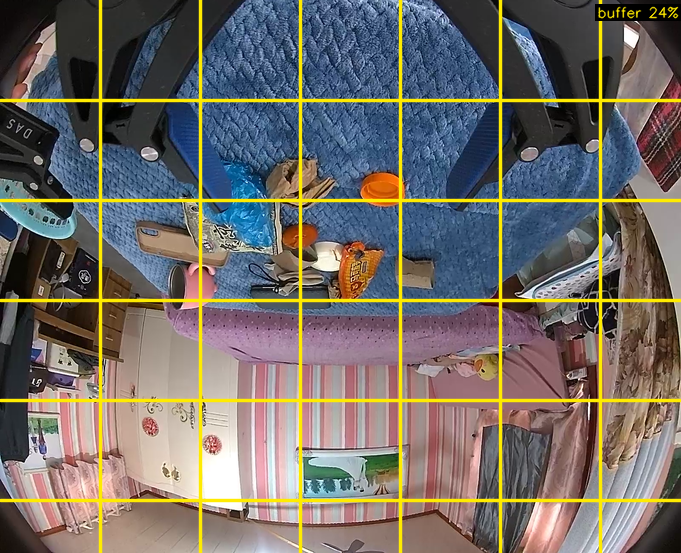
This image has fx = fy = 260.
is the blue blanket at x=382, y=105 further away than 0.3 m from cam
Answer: No.
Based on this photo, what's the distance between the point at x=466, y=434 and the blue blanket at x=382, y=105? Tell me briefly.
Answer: Looks like 3.08 m.
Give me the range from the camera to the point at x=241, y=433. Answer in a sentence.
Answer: It's about 2.23 m away.
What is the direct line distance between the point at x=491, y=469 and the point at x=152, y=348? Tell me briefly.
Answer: Just about 3.45 m.
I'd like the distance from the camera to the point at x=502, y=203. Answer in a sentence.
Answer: It's roughly 0.24 m from the lens.
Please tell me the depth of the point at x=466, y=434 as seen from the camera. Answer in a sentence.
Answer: It's 2.28 m away.
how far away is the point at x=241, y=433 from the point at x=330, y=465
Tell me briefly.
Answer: Approximately 1.13 m.
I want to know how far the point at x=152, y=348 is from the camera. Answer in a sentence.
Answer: Its depth is about 2.23 m.
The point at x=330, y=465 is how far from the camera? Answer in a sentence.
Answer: It's 2.55 m away.
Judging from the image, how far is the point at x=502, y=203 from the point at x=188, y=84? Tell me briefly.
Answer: Around 0.32 m, point to point.
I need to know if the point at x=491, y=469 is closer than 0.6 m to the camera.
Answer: No.
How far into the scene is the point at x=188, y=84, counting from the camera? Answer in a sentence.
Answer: It's about 0.13 m away.
